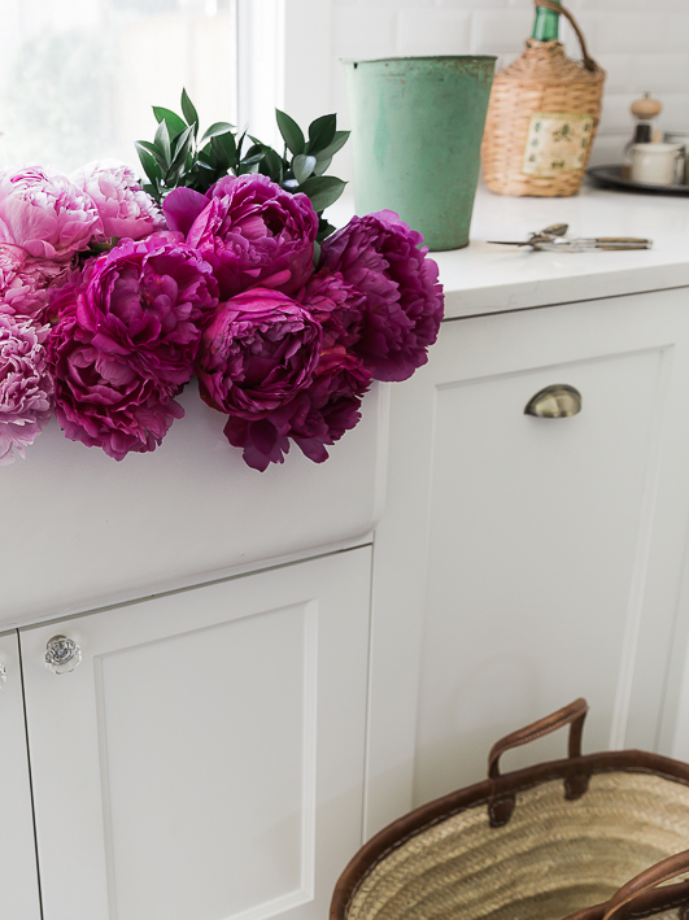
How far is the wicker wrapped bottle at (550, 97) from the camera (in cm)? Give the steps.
Edges: (556, 0), (521, 195)
True size: about 32.8 cm
Apparent size = sqrt((556 - 521)^2 + (195 - 0)^2) = 198 px
Focal length: about 850 px
Distance from the camera = focal length * true size / apparent size = 850 * 32.8 / 198 = 140.8 cm
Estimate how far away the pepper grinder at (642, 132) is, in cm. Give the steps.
Edges: (649, 93), (626, 164)
True size: about 13.6 cm
Apparent size = sqrt((649 - 626)^2 + (164 - 93)^2) = 75 px
Distance from the camera = focal length * true size / apparent size = 850 * 13.6 / 75 = 154.1 cm
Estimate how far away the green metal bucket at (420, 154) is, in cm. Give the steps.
Edges: (431, 55), (430, 250)
True size: about 23.1 cm
Apparent size = sqrt((431 - 430)^2 + (250 - 55)^2) = 195 px
Distance from the camera = focal length * true size / apparent size = 850 * 23.1 / 195 = 100.7 cm
